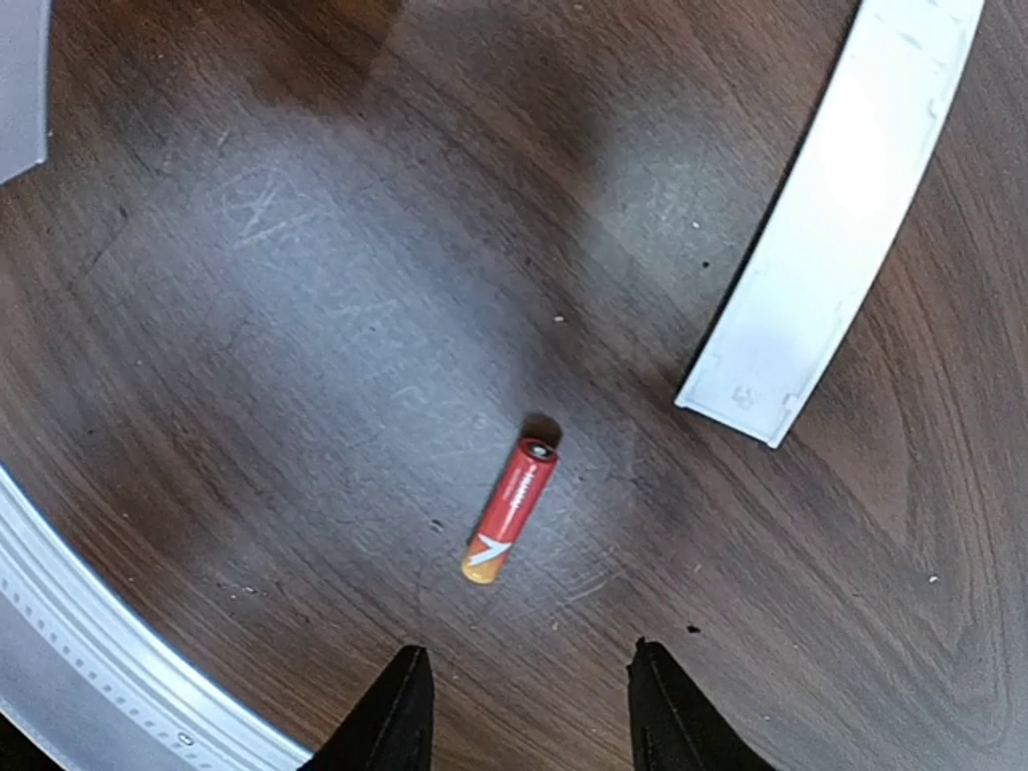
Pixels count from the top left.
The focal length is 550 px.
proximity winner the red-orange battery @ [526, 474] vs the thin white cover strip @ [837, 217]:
the thin white cover strip
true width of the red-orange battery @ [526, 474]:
10 millimeters
